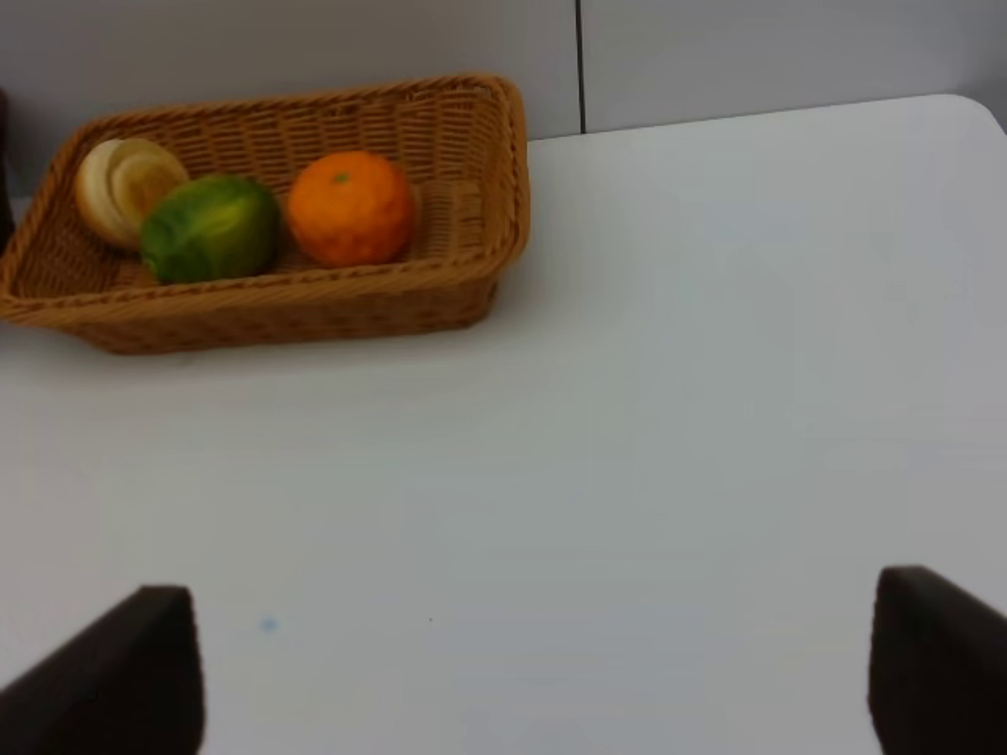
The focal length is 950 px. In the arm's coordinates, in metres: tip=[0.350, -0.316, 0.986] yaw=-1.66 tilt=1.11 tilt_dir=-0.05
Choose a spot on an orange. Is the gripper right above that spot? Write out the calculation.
Orange: pixel (351, 205)
Spot straight below the gripper: below the picture
Gap right in the picture: about -0.105 m
Gap up in the picture: about 0.372 m
Picture right, in the arm's axes = (cos(yaw), sin(yaw)) = (cos(-1.66), sin(-1.66)) = (-0.089, -0.996)
Picture up, in the arm's axes = (-sin(yaw), cos(yaw)) = (0.996, -0.089)
Move = gap right * picture right + gap up * picture up = -0.105 * (-0.089, -0.996) + 0.372 * (0.996, -0.089) = (0.380, 0.071) m
Target = tip + move = (0.350, -0.316) + (0.380, 0.071) = (0.730, -0.245) m
Length of the move = sqrt(0.380^2 + 0.071^2) = 0.387 m
Lined up (within 0.02 m)? 0.387 >= 0.02, so no
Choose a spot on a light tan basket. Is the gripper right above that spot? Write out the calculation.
Light tan basket: pixel (254, 301)
Spot straight below the gripper: below the picture
Gap right in the picture: about -0.144 m
Gap up in the picture: about 0.289 m
Picture right, in the arm's axes = (cos(yaw), sin(yaw)) = (cos(-1.66), sin(-1.66)) = (-0.089, -0.996)
Picture up, in the arm's axes = (-sin(yaw), cos(yaw)) = (0.996, -0.089)
Move = gap right * picture right + gap up * picture up = -0.144 * (-0.089, -0.996) + 0.289 * (0.996, -0.089) = (0.301, 0.118) m
Target = tip + move = (0.350, -0.316) + (0.301, 0.118) = (0.651, -0.198) m
Length of the move = sqrt(0.301^2 + 0.118^2) = 0.323 m
Lined up (within 0.02 m)? 0.323 >= 0.02, so no
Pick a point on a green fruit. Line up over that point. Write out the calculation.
Green fruit: pixel (208, 227)
Spot straight below the gripper: below the picture
Gap right in the picture: about -0.180 m
Gap up in the picture: about 0.351 m
Picture right, in the arm's axes = (cos(yaw), sin(yaw)) = (cos(-1.66), sin(-1.66)) = (-0.089, -0.996)
Picture up, in the arm's axes = (-sin(yaw), cos(yaw)) = (0.996, -0.089)
Move = gap right * picture right + gap up * picture up = -0.180 * (-0.089, -0.996) + 0.351 * (0.996, -0.089) = (0.366, 0.148) m
Target = tip + move = (0.350, -0.316) + (0.366, 0.148) = (0.716, -0.168) m
Length of the move = sqrt(0.366^2 + 0.148^2) = 0.395 m
Already lined up (within 0.02 m)? 0.395 >= 0.02, so no
